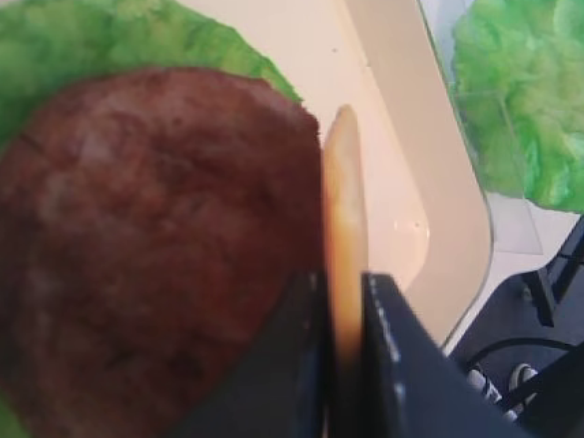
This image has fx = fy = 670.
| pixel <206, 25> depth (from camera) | 17 centimeters |
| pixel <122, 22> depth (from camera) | 16 centimeters |
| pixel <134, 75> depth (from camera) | 14 centimeters |
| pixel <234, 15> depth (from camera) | 20 centimeters |
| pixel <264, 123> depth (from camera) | 16 centimeters |
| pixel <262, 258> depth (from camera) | 17 centimeters |
